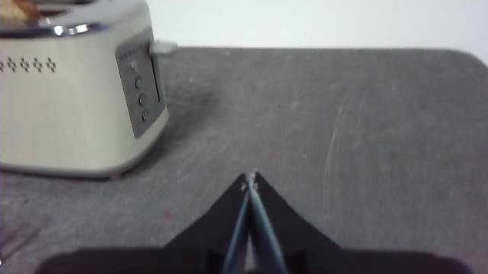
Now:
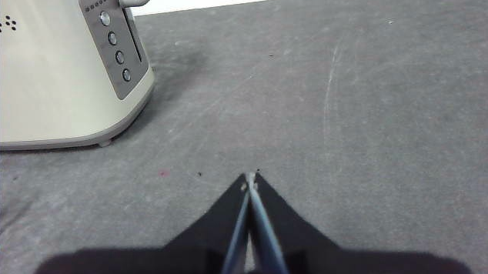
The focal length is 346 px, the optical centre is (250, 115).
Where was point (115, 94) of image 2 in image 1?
[133, 133]
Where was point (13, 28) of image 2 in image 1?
[52, 69]
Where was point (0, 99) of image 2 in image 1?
[25, 127]
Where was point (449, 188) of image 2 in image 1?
hidden
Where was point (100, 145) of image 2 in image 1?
[111, 179]
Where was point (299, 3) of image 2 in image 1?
[309, 55]
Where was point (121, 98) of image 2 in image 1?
[137, 137]
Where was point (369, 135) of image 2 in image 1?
[366, 203]
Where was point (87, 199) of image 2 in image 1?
[94, 233]
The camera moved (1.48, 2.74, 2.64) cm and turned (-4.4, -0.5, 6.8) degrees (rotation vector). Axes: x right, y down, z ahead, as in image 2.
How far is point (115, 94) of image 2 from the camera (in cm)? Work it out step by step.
Match in image 1: (133, 133)
Lens distortion: small
Without the rotation = (133, 133) rotated by (4.4, 0.5, -6.8) degrees = (138, 120)
Shift in y = 120 - 94 = 26 px
Pixels from centre = 120 - 115 = 5 px
Depth = (focal length * move down - pixels from centre * move ahead) / shift = (346 * 2.74 - 5 * 2.64) / 26 = (948.04 - 13.2) / 26 = 934.84 / 26 = 36.0 cm
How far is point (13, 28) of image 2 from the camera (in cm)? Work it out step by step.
Match in image 1: (52, 69)
Lens distortion: small
Without the rotation = (52, 69) rotated by (4.4, 0.5, -6.8) degrees = (48, 66)
Shift in y = 66 - 28 = 38 px
Pixels from centre = 66 - 115 = -49 px
Depth = (focal length * move down - pixels from centre * move ahead) / shift = (346 * 2.74 - (-49) * 2.64) / 38 = (948.04 - (-129.36)) / 38 = 1077.4 / 38 = 28.4 cm
